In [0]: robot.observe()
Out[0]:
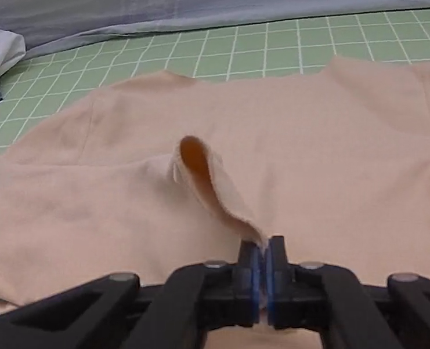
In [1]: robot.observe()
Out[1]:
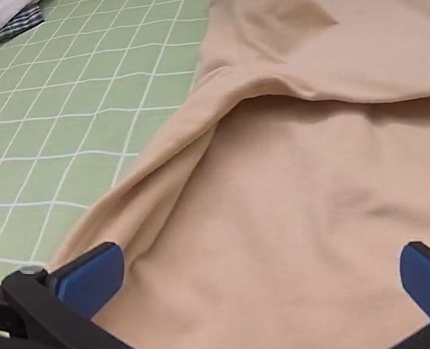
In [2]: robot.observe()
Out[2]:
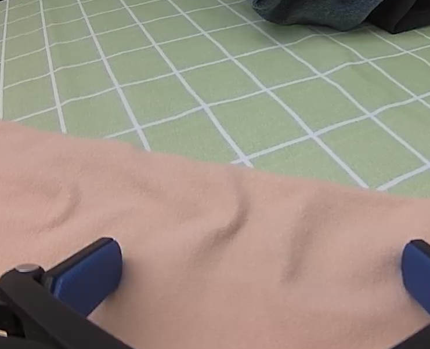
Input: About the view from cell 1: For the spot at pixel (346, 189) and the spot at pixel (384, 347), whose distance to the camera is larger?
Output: The spot at pixel (346, 189)
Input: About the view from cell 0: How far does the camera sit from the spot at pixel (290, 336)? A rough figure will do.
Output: 8 inches
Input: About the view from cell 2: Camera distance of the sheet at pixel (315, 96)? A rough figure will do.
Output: 9 inches
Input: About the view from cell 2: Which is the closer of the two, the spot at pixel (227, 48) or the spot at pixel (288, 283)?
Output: The spot at pixel (288, 283)
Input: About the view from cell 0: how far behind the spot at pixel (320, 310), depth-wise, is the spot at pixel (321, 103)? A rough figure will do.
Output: 11 inches
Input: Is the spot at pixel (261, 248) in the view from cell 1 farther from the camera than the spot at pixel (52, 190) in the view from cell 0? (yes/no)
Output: No
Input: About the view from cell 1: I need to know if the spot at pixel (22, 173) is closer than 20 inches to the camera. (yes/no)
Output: Yes
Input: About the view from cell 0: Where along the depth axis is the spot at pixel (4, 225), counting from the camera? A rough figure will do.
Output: 11 inches
